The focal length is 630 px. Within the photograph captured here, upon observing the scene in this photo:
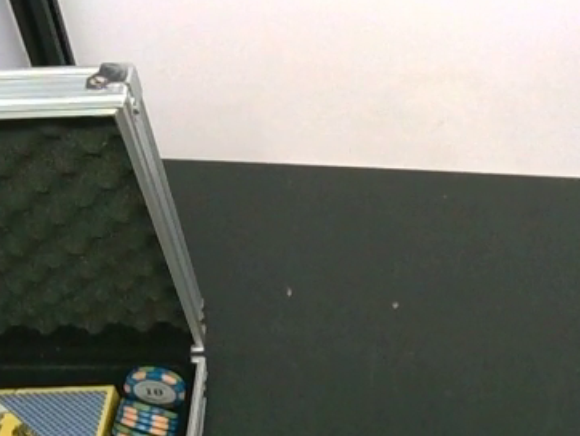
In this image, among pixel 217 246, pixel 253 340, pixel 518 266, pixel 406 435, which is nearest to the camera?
pixel 406 435

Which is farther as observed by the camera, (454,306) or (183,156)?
(183,156)

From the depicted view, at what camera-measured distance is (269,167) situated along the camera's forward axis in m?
0.649

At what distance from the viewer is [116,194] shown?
321 millimetres

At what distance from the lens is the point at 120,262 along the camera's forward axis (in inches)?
14.40

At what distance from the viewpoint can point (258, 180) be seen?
0.633 meters

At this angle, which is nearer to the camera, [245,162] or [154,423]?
[154,423]

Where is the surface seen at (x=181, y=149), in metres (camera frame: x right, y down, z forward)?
(-0.112, -0.070, 0.661)

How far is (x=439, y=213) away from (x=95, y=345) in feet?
1.074

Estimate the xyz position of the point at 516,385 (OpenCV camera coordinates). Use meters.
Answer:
(0.159, 0.118, 0.431)

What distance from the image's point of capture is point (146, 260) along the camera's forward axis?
36.4 centimetres

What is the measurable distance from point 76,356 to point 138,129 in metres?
0.204

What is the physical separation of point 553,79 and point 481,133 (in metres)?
0.078

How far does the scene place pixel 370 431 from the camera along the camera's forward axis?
0.406 m

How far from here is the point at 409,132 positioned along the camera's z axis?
0.613 metres

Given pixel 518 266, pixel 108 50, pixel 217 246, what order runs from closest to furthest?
pixel 518 266, pixel 217 246, pixel 108 50

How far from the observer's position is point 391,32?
556 millimetres

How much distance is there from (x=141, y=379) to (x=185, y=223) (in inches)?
8.31

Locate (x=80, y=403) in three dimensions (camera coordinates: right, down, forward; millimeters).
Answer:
(-135, 119, 394)

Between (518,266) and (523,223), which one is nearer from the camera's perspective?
(518,266)

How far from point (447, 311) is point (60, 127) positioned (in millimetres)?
325

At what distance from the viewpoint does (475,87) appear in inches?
22.70

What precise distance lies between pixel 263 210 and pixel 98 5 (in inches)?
9.24
